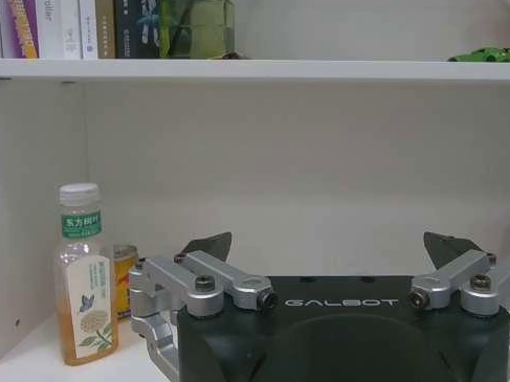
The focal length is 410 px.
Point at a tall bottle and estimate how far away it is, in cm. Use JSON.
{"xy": [84, 274], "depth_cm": 46.3}
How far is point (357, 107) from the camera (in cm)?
67.6
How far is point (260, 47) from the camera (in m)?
0.661
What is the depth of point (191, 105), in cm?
67.0
